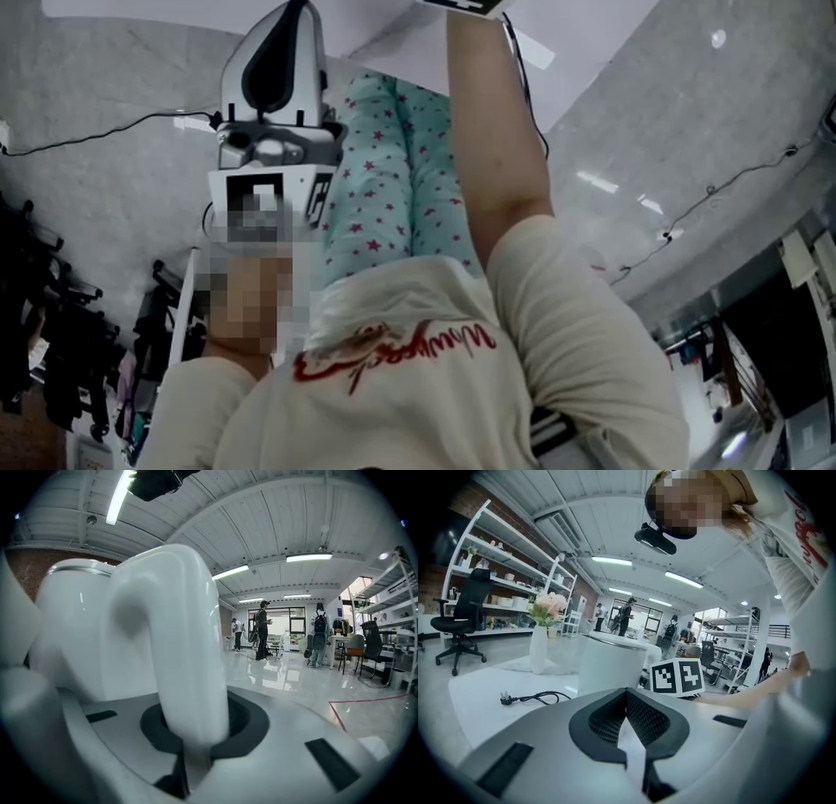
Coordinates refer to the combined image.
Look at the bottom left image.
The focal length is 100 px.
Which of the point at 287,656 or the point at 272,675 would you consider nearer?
the point at 272,675

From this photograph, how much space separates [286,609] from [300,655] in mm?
2679

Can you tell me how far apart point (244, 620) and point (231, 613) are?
858 mm

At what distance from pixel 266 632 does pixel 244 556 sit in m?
2.341

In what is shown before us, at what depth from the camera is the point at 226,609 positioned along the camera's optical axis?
5886 mm

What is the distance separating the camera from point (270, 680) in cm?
142.6

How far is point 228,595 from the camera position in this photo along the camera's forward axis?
5056 mm

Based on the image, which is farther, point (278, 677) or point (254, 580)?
point (254, 580)

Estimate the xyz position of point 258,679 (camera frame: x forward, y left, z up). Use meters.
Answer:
(1.551, -0.868, -0.771)

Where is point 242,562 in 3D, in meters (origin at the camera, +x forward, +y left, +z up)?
(2.597, -1.052, 2.227)

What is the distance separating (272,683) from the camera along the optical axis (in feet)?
4.360

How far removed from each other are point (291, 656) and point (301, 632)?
220.8cm

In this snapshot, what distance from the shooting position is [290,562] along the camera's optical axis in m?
2.115

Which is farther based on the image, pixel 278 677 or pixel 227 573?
pixel 227 573

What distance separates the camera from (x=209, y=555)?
239.8cm

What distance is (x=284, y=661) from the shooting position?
2.513m

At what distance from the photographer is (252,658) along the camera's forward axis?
10.398ft
